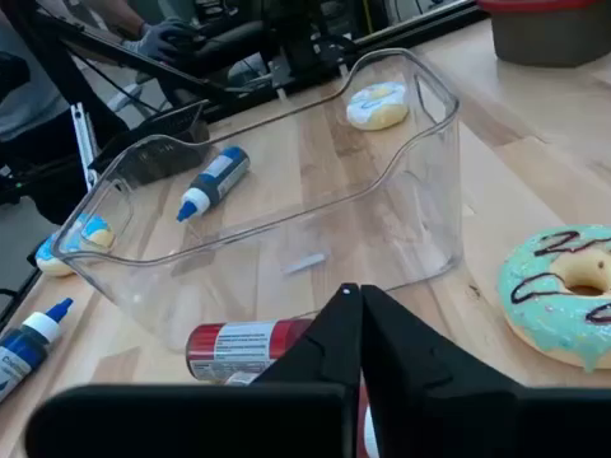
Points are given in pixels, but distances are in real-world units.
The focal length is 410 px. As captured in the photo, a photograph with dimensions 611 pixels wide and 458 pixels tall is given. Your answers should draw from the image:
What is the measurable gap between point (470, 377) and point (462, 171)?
322 mm

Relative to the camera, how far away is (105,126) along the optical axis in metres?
0.715

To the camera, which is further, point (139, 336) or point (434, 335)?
point (139, 336)

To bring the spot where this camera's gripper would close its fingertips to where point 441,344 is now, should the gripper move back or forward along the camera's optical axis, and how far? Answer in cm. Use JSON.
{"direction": "back", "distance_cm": 3.9}

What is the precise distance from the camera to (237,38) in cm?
74.1

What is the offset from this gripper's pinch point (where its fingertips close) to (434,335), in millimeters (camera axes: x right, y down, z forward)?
(8, 0, -35)

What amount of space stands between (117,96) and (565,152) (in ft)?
2.300

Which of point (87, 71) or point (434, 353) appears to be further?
point (87, 71)

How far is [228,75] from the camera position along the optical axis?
0.779 metres

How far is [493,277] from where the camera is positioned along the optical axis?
254 millimetres

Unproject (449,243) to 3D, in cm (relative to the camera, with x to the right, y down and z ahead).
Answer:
(9.4, 1.0, 26.2)

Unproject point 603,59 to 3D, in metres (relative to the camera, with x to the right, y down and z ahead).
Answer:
(0.314, -0.179, 0.417)

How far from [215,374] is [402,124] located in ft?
1.116

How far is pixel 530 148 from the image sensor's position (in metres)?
0.344

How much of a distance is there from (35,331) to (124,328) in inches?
2.84

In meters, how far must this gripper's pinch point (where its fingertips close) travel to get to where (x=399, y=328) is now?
0.032

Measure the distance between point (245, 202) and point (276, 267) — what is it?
223mm

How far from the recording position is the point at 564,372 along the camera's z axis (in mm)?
195

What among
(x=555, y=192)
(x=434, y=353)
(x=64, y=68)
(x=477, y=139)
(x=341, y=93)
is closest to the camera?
(x=434, y=353)

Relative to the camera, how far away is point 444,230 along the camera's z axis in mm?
250

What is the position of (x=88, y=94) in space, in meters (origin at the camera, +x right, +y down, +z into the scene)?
(-0.355, -0.220, 0.686)

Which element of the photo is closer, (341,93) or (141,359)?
(141,359)

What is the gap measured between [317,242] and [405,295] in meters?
0.080

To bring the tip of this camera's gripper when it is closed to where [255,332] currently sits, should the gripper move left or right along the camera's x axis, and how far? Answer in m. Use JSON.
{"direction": "left", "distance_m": 0.044}

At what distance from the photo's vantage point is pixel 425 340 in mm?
72

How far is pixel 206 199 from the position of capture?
0.452 metres

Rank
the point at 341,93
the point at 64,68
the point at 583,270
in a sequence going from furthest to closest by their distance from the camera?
1. the point at 64,68
2. the point at 341,93
3. the point at 583,270
